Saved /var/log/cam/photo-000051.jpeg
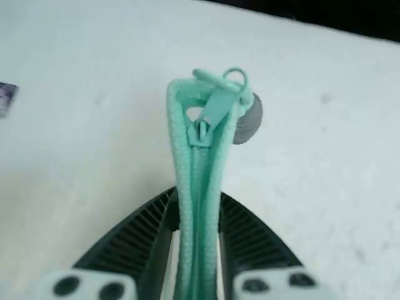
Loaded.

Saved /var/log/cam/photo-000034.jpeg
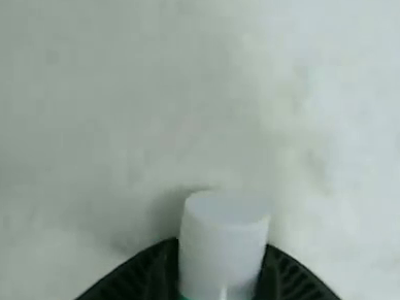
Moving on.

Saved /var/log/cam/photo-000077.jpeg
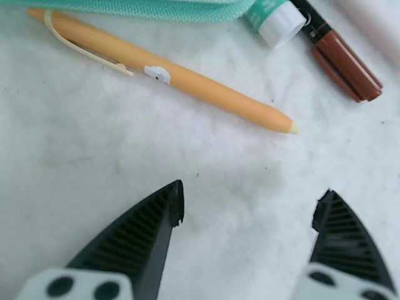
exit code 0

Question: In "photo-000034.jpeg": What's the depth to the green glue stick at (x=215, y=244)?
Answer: The green glue stick at (x=215, y=244) sits about 0.108 m away.

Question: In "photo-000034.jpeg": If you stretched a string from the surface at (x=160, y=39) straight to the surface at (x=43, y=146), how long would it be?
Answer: That's roughly 0.043 m.

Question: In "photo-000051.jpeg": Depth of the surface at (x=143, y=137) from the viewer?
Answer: 0.327 m or so.

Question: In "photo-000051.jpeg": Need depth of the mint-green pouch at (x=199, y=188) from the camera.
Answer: It's 0.129 m away.

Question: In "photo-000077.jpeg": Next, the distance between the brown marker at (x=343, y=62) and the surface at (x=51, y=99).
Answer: About 0.147 m.

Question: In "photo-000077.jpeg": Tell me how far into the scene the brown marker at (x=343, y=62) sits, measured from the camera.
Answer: Estimated at 0.140 m.

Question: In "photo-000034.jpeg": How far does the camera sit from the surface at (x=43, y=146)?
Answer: Looks like 0.128 m.

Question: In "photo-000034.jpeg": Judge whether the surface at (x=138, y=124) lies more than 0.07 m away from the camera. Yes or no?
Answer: yes

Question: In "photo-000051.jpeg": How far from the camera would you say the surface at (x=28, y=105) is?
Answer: That's 0.366 m.

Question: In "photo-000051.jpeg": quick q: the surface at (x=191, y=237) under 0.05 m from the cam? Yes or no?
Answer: no

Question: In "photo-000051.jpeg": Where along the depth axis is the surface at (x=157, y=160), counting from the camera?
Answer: Looks like 0.314 m.

